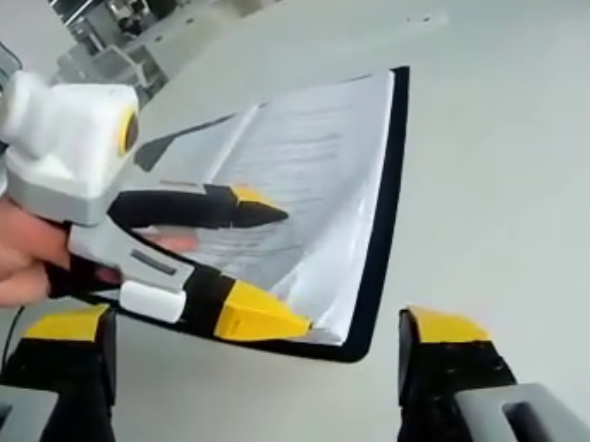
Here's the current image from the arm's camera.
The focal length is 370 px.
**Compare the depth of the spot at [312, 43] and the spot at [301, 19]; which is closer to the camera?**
The spot at [312, 43].

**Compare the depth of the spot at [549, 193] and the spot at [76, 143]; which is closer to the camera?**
The spot at [76, 143].

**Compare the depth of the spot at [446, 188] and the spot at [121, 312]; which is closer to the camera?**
The spot at [446, 188].

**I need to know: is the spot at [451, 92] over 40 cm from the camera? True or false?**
False.

